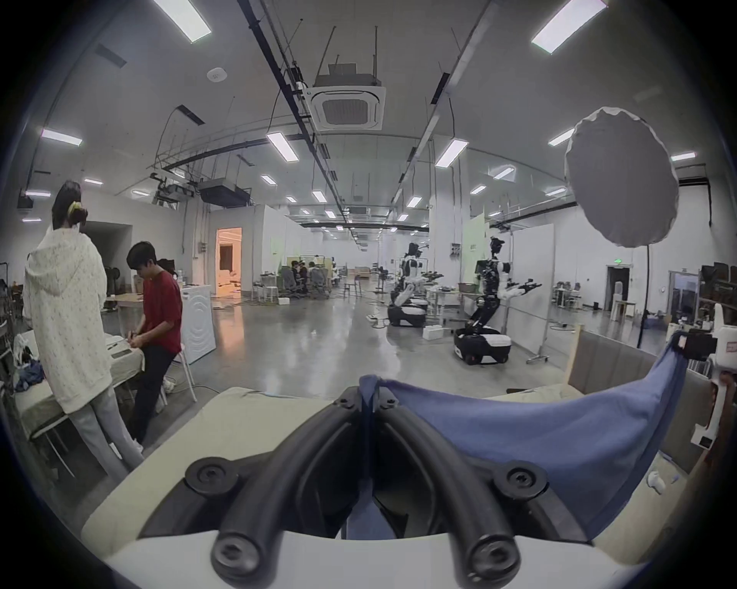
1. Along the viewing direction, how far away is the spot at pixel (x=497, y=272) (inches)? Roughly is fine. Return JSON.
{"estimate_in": 88}
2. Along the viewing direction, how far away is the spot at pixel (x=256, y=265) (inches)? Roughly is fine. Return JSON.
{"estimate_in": 240}
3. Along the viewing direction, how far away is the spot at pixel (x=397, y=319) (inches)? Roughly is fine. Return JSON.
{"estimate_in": 158}
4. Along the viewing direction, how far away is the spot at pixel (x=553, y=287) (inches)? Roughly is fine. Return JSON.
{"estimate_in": 83}
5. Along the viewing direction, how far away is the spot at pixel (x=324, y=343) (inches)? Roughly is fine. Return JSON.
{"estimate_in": 121}
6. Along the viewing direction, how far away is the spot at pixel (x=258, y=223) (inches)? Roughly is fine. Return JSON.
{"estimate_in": 236}
